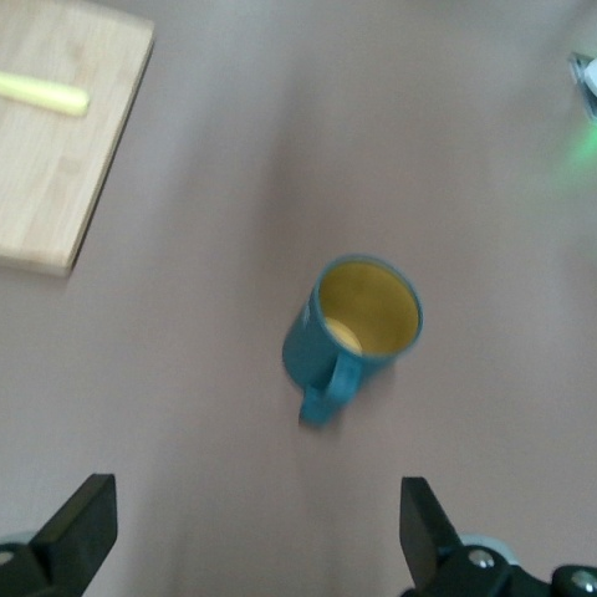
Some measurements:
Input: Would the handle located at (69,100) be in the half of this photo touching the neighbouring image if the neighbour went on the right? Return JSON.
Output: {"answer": "no"}
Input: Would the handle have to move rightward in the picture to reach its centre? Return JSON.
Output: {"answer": "yes"}
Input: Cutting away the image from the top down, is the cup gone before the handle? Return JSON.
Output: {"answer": "no"}
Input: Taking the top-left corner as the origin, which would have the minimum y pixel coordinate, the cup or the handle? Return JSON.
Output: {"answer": "the handle"}
